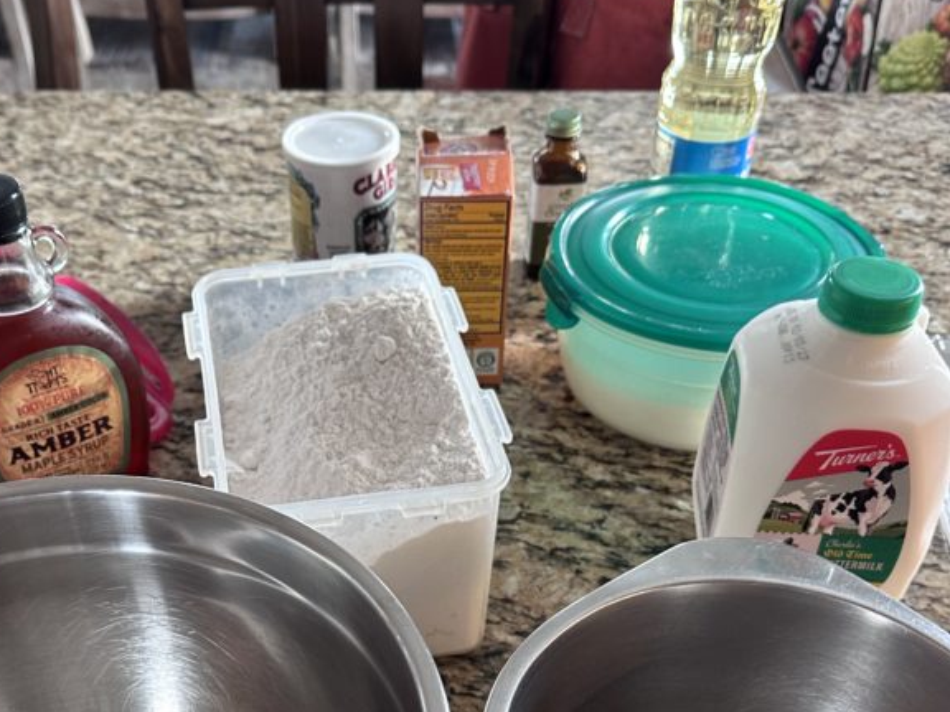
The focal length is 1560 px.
### How far is the bottle of vegetable oil near 721,42 from the cardboard baking soda box near 470,233, in mm? A rough figure will do. Digits only.
276

### Find the depth of the teal plastic lid near 695,256. [mm] A rough figure will do. Digits only.
982

### Given 360 mm, is the maple syrup bottle near 25,358 nearer the camera than that? Write 1 for yes and 0 for no.
0

